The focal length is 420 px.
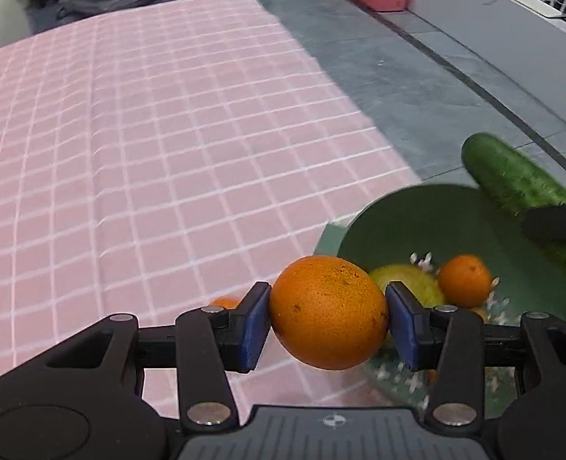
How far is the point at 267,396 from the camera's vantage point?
0.961ft

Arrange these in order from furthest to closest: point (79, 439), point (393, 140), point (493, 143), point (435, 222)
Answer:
point (393, 140), point (435, 222), point (493, 143), point (79, 439)

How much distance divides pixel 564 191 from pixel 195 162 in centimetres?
36.7

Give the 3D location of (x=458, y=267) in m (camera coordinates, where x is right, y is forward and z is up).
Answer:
(0.142, 0.321, -0.033)

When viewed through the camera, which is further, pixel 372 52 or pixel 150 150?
pixel 372 52

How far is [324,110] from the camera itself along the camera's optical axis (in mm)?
522

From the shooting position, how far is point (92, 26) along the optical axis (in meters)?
0.716

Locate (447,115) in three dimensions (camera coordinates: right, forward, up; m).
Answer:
(0.523, 1.236, 0.365)

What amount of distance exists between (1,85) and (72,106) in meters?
0.218

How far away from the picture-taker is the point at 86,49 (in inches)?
25.54

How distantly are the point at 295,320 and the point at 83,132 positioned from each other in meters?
0.466

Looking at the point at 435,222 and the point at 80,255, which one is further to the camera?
the point at 80,255

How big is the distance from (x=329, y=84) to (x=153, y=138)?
25.6 cm

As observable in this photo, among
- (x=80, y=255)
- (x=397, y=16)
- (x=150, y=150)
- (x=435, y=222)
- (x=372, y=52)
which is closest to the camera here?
(x=435, y=222)

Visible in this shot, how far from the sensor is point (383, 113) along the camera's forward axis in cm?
122.9

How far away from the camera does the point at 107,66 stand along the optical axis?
601 mm

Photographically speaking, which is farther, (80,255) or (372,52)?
(372,52)

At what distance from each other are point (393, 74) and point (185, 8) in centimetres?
87.5

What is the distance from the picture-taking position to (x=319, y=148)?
47.4 cm

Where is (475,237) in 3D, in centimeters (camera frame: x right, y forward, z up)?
(16.6, 33.8, -0.9)

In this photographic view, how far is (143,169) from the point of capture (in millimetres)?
446

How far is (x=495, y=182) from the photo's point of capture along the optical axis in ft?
0.721

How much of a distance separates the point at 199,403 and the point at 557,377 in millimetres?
65
